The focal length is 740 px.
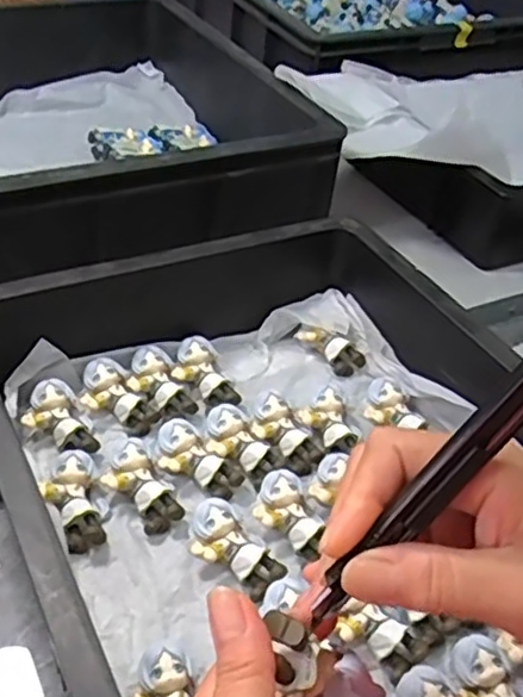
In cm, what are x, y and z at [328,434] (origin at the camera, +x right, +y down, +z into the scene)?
(4.6, 6.0, 51.1)

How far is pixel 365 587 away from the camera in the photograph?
0.805ft

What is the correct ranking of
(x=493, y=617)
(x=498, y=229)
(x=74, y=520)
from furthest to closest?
(x=498, y=229)
(x=74, y=520)
(x=493, y=617)

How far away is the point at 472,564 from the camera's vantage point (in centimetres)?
24.1

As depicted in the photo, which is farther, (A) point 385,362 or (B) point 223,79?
(B) point 223,79

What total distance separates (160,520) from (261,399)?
117 mm

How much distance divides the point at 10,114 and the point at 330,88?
0.386 meters

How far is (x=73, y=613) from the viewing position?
30.4cm

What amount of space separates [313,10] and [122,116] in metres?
0.373

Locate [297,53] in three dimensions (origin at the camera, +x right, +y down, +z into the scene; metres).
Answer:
(0.042, -0.349, 0.875)

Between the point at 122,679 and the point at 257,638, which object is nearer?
the point at 257,638

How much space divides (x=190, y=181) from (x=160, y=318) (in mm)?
117

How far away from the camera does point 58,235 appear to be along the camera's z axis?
580 mm

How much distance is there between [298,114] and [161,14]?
0.289 m

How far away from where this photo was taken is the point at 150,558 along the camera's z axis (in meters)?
0.432

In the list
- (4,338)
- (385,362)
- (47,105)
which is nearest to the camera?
(4,338)

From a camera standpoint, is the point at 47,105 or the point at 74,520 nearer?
the point at 74,520

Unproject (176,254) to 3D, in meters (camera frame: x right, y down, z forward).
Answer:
(-0.061, -0.068, 0.531)

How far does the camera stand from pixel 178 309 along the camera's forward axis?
62.4cm

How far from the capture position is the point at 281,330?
23.43 inches

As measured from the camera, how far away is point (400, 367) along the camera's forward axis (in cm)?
55.3

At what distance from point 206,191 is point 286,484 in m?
0.270

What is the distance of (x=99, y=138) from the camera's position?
0.809m
